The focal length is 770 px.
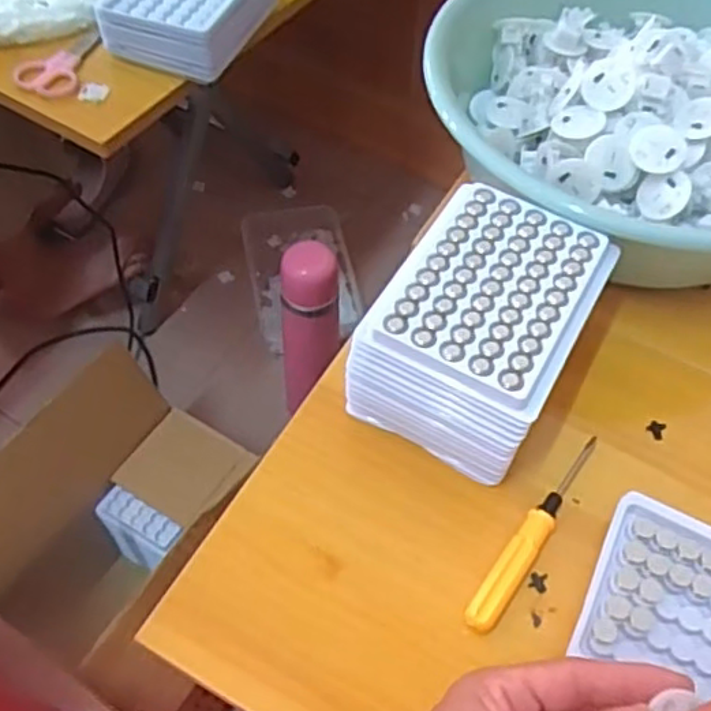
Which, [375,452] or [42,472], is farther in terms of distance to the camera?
[42,472]

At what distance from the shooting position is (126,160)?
1.110m

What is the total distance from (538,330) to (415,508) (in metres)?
0.120

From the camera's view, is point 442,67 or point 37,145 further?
point 37,145

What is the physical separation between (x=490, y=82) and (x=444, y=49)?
0.085 m

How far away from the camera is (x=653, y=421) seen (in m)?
0.446

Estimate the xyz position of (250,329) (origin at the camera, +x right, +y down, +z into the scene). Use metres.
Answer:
(-0.139, -0.035, 1.030)

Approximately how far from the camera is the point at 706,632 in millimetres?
366

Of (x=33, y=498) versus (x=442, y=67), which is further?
(x=33, y=498)

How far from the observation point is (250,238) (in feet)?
3.490

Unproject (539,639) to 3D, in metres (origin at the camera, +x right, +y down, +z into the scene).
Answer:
(0.091, 0.140, 0.384)

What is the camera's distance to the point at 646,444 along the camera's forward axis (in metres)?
0.440

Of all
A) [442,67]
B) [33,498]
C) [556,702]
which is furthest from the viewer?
[33,498]

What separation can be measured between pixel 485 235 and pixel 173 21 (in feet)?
1.001

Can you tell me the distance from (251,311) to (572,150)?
0.636m

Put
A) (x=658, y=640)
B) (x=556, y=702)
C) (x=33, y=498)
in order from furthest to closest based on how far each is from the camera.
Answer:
(x=33, y=498) → (x=658, y=640) → (x=556, y=702)

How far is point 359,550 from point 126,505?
426 mm

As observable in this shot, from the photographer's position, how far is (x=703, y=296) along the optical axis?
1.632 ft

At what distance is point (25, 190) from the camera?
78.3cm

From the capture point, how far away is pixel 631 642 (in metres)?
0.362

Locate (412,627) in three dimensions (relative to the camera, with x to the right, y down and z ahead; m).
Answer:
(0.029, 0.135, 0.386)

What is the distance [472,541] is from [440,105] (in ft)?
0.830

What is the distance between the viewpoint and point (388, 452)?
1.438ft
